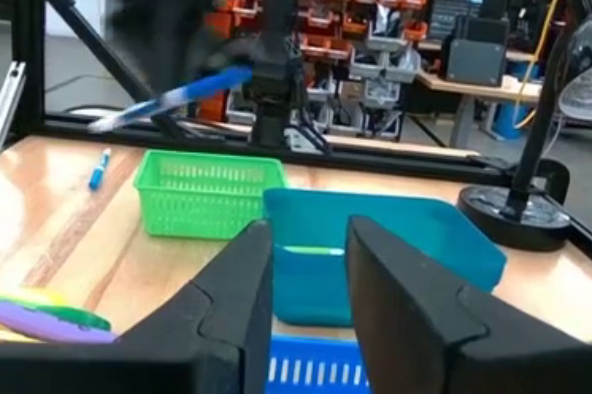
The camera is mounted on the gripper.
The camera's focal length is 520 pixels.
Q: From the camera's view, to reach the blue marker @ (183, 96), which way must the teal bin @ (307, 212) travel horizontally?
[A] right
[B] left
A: B
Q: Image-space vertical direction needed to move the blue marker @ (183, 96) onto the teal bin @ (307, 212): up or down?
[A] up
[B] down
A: B
